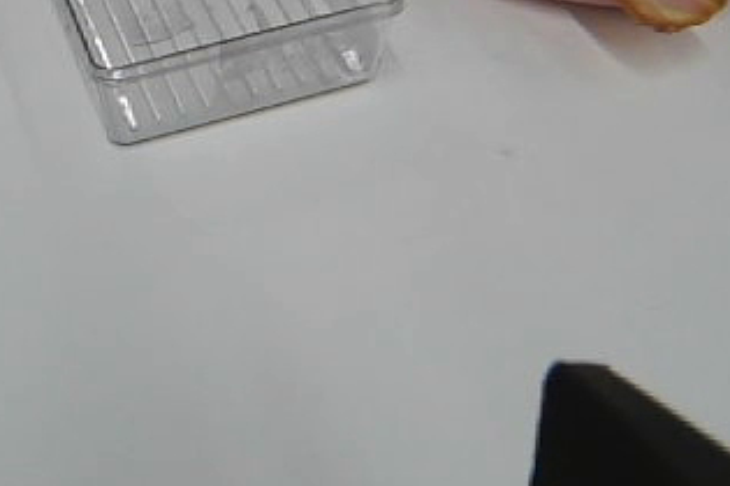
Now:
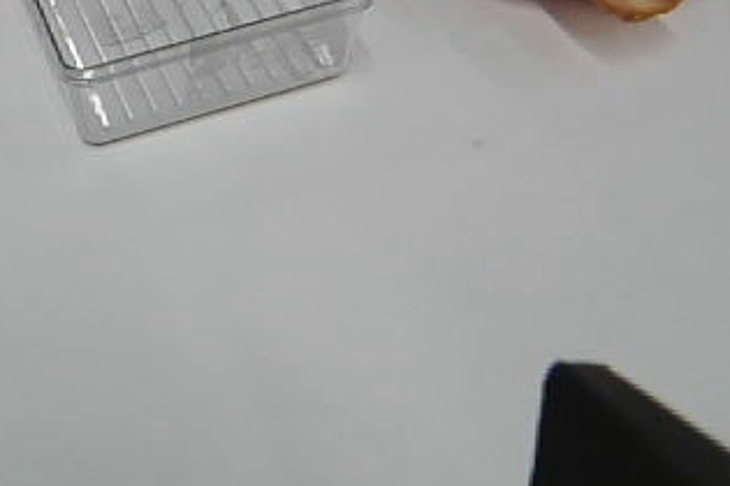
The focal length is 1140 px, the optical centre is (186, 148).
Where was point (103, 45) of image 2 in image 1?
[131, 45]
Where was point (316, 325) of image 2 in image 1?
[339, 330]
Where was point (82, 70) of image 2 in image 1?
[110, 70]
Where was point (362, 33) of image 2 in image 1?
[392, 39]
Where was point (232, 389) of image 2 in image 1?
[254, 392]
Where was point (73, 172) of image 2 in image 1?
[99, 171]
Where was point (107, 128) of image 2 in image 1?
[135, 129]
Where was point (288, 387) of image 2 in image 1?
[310, 392]
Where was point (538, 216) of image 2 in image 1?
[565, 227]
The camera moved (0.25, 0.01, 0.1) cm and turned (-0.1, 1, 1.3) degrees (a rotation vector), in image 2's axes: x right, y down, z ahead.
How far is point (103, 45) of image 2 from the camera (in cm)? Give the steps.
In image 1: (131, 45)
Lens distortion: small
Corrected for the turn = (131, 45) rotated by (0.1, -1, -1.3) degrees = (109, 44)
Shift in x = 109 - 103 = 6 px, too small to triangulate
Depth by eye ≈ 51.5 cm
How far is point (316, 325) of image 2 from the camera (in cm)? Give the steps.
In image 1: (339, 330)
Lens distortion: small
Corrected for the turn = (339, 330) rotated by (0.1, -1, -1.3) degrees = (323, 324)
Shift in x = 323 - 316 = 7 px, too small to triangulate
Depth by eye ≈ 41.7 cm
